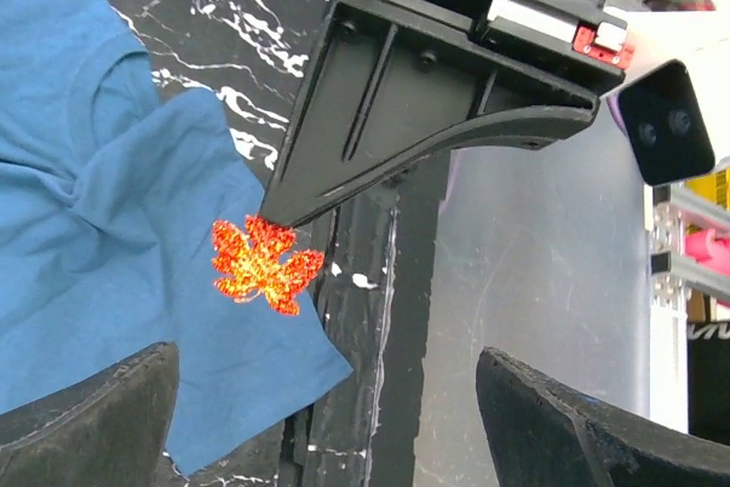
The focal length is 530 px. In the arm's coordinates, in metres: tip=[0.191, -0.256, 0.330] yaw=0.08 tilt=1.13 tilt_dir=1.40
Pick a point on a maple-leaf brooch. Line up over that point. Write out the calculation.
Maple-leaf brooch: pixel (251, 253)
Going straight down, the gripper lands at: (148, 381)
Offset right in the image ≈ -0.005 m, ignoring height (the point only appears right of the landing spot because of the viewpoint)
Offset up in the image ≈ 0.044 m
Image right, in the arm's axes = (cos(yaw), sin(yaw)) = (cos(0.08), sin(0.08)) = (0.997, 0.080)
Image up, in the arm's axes = (-sin(yaw), cos(yaw)) = (-0.080, 0.997)
Move = offset right · image right + offset up · image up = -0.005 · (0.997, 0.080) + 0.044 · (-0.080, 0.997) = (-0.009, 0.043) m
New position = tip + move = (0.191, -0.256) + (-0.009, 0.043) = (0.182, -0.213) m
Distance to move = √((-0.009)² + 0.043²) = 0.044 m
Already lined up (within 0.02 m)? 0.044 ≥ 0.02, so no
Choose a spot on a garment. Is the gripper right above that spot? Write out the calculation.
Garment: pixel (34, 188)
Going straight down, the gripper lands at: (148, 381)
Offset right in the image ≈ -0.094 m
Offset up in the image ≈ 0.134 m
Image right, in the arm's axes = (cos(yaw), sin(yaw)) = (cos(0.08), sin(0.08)) = (0.997, 0.080)
Image up, in the arm's axes = (-sin(yaw), cos(yaw)) = (-0.080, 0.997)
Move = offset right · image right + offset up · image up = -0.094 · (0.997, 0.080) + 0.134 · (-0.080, 0.997) = (-0.104, 0.126) m
New position = tip + move = (0.191, -0.256) + (-0.104, 0.126) = (0.087, -0.130) m
Distance to move = √((-0.104)² + 0.126²) = 0.163 m
Lined up (within 0.02 m)? 0.163 ≥ 0.02, so no
